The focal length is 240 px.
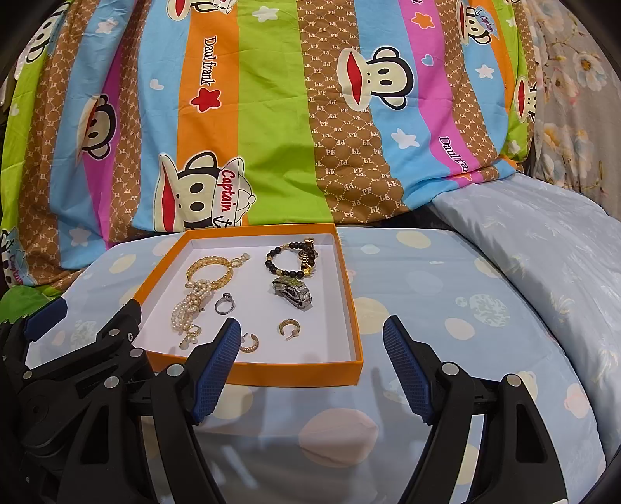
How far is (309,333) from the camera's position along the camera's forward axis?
0.656ft

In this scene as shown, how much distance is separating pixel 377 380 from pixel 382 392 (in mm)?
11

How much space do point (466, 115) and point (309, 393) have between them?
29.14 inches

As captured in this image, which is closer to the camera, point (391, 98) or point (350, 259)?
point (350, 259)

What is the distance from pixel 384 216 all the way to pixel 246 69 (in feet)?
1.466

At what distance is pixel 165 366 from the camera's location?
0.477 feet

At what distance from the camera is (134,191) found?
0.423 meters

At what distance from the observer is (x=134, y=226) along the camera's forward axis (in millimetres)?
406

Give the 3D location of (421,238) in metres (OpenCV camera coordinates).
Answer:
(0.162, -0.033, 0.331)

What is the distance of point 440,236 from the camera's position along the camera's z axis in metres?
0.337

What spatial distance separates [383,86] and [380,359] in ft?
1.872

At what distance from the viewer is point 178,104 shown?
0.374m

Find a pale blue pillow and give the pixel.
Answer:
[543, 248]

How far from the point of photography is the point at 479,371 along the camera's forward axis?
0.145 m

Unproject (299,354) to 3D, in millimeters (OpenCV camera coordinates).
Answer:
(-10, 75, 181)

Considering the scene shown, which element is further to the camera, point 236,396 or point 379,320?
point 379,320

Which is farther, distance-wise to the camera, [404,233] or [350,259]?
[404,233]

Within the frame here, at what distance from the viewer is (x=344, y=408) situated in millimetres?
139

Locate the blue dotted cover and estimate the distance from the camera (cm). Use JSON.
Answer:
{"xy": [427, 279], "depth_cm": 25.1}
